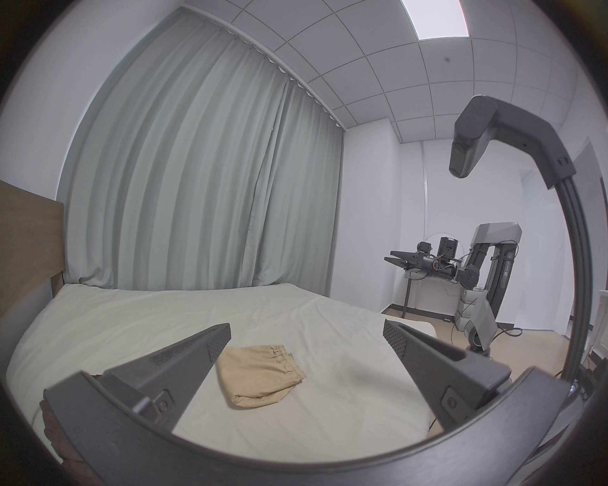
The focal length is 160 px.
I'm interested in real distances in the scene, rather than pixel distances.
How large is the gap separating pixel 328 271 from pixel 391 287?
100.5 cm

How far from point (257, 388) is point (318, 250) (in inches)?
73.49

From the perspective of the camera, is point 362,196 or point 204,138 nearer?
point 204,138

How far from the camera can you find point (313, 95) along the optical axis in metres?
1.812

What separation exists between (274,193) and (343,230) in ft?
3.986

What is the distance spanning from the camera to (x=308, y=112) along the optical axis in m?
1.798

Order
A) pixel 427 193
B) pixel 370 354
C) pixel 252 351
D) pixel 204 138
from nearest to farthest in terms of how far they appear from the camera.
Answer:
pixel 252 351
pixel 370 354
pixel 204 138
pixel 427 193

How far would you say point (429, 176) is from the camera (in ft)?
7.251

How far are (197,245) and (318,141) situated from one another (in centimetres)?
192.7

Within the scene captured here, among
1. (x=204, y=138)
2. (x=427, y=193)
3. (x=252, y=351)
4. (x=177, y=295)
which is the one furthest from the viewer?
(x=427, y=193)

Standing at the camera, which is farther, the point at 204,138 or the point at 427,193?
the point at 427,193

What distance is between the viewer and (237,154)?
126.8 cm

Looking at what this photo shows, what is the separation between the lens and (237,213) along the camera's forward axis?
52.60 inches

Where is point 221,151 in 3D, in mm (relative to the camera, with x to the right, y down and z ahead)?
(-667, -750, 1143)

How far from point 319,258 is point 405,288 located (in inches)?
57.08

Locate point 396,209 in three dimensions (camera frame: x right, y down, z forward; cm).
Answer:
(135.6, -49.5, 219.3)

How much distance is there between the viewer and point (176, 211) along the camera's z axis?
971 millimetres

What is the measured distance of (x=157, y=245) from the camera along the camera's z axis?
0.888 metres

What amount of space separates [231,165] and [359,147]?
2.054 m

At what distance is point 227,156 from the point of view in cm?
117.4

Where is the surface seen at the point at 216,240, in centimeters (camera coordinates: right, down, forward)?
(-69.6, -2.4, 122.0)

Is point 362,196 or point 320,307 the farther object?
point 362,196

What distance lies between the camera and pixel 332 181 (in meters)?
2.279
